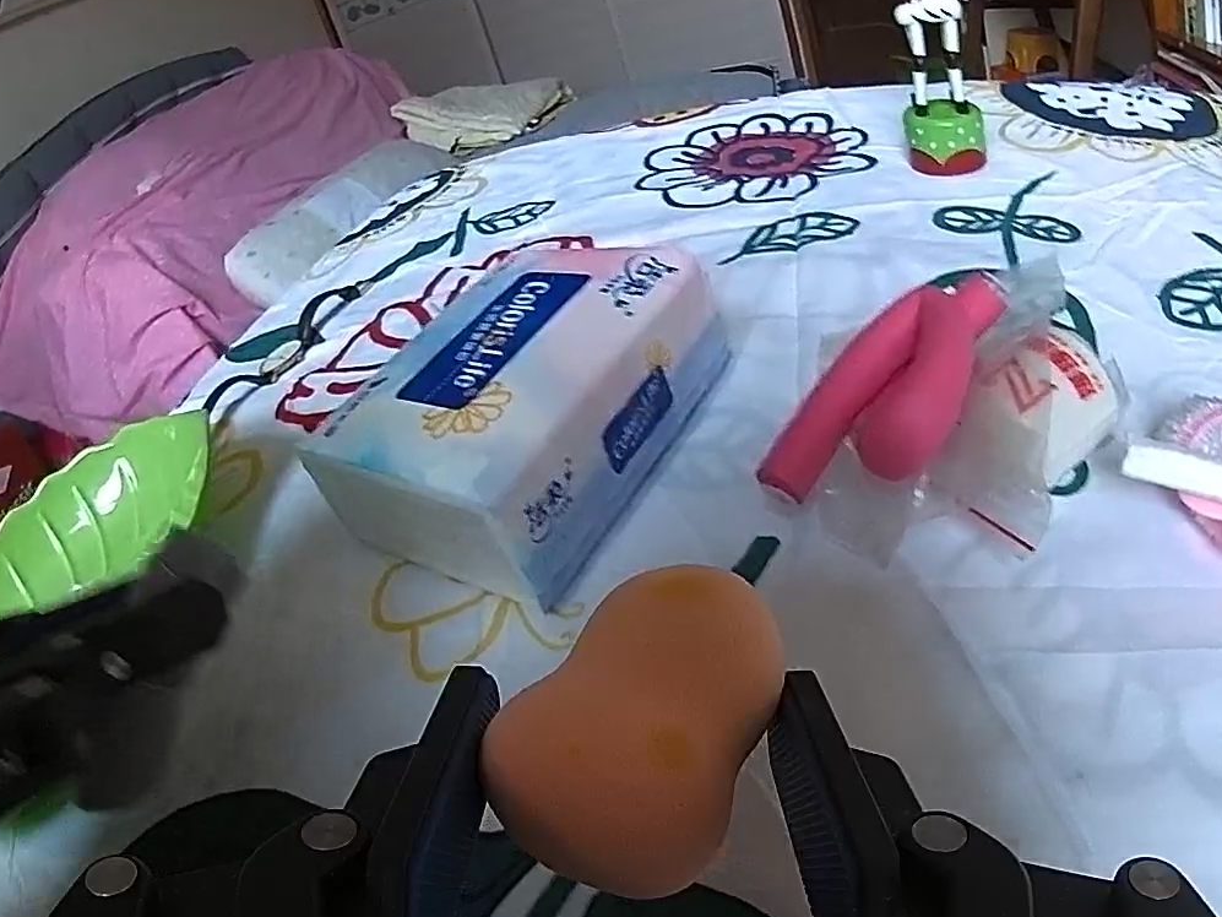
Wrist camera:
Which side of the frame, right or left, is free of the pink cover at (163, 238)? right
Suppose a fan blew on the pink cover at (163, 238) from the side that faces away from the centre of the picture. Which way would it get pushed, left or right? right
